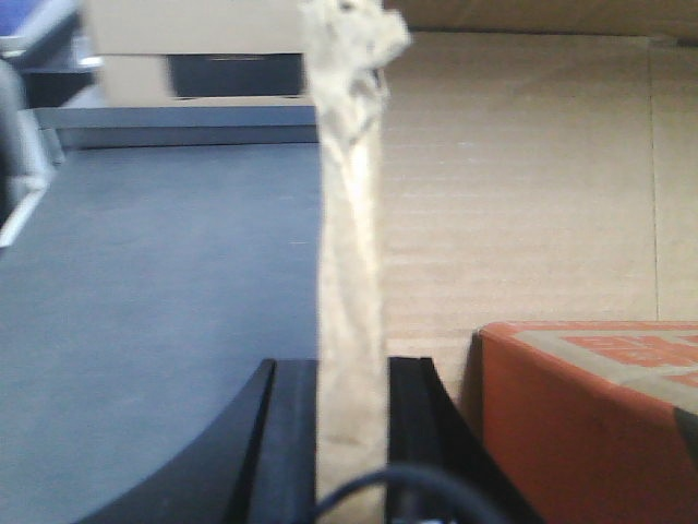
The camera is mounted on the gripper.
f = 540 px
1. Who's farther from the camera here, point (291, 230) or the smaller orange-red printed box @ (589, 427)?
Point (291, 230) is the farther one.
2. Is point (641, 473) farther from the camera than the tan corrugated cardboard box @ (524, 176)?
No
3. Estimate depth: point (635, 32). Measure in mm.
Roughly 274 mm from the viewpoint.
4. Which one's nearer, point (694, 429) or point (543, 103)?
Point (694, 429), by the look of it.
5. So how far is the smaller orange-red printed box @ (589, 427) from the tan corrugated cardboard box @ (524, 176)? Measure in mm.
I'd say 139 mm.
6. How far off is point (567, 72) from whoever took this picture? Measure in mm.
Somewhere near 272 mm.
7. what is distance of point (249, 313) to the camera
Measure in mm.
The camera is 667 mm from point (249, 313).
